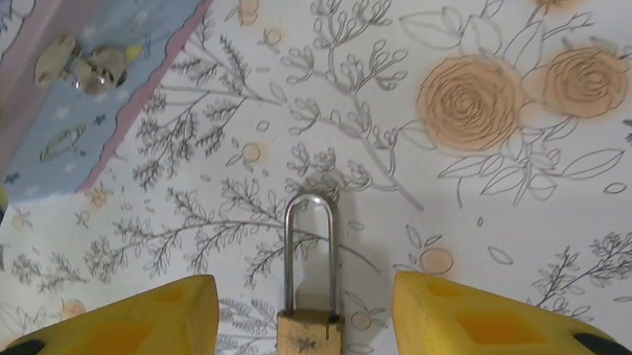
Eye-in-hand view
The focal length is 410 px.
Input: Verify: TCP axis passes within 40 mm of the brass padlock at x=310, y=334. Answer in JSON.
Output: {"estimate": false}
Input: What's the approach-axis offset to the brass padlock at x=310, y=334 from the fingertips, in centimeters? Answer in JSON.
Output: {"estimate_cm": 5.1}
